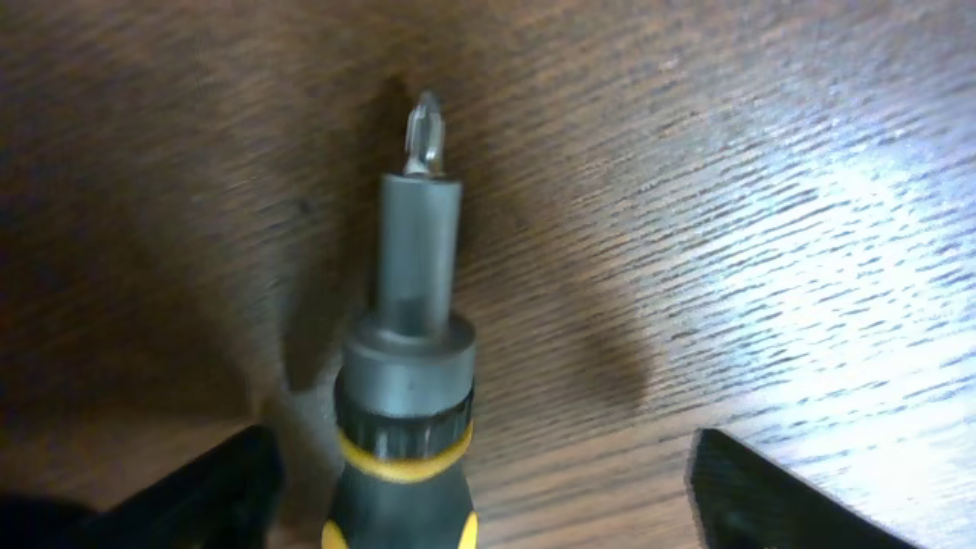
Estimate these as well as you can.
Query: sideways move needed to align with the screwdriver? Round it. Spell it out.
Result: Left by one centimetre
